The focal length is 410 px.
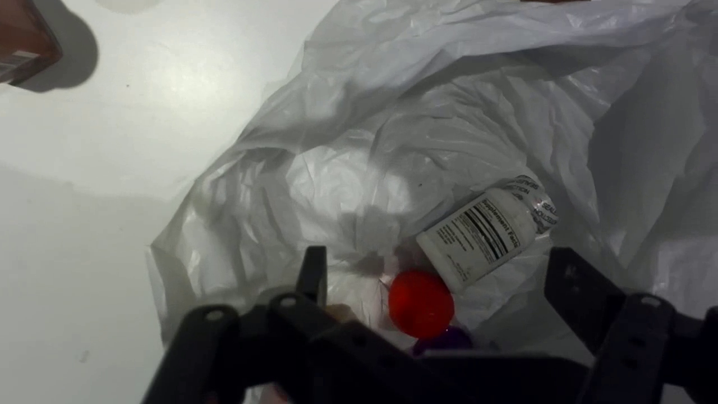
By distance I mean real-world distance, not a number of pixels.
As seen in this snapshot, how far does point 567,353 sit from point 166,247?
0.287 meters

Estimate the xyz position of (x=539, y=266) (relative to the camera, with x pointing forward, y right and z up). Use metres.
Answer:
(0.309, 0.134, -0.046)

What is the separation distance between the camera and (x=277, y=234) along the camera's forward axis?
0.278m

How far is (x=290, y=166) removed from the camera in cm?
27.0

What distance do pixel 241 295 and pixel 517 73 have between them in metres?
0.209

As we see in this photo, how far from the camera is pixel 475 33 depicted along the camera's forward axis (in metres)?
0.200

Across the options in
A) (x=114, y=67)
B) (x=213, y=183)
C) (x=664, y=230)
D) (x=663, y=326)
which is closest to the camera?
(x=663, y=326)

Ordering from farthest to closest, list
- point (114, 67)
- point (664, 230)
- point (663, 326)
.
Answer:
point (664, 230), point (114, 67), point (663, 326)

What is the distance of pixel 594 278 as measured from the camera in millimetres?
130

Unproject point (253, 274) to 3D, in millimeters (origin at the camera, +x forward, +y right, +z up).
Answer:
(205, -53, -35)

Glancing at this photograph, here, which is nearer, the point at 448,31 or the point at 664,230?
the point at 448,31

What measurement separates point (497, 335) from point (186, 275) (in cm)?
23.5

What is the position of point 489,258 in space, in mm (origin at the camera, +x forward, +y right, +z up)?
(255, 80, -34)

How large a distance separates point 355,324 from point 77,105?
24.6 centimetres

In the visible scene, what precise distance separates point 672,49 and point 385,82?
0.705ft

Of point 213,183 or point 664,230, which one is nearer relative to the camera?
point 213,183

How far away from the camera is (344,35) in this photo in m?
0.242

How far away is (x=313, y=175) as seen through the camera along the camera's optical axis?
10.81 inches

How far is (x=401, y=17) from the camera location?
210 mm

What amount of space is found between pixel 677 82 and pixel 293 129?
0.865 ft

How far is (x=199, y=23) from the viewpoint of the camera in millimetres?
248

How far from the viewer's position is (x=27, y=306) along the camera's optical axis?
274 millimetres

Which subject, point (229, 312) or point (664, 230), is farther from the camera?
point (664, 230)
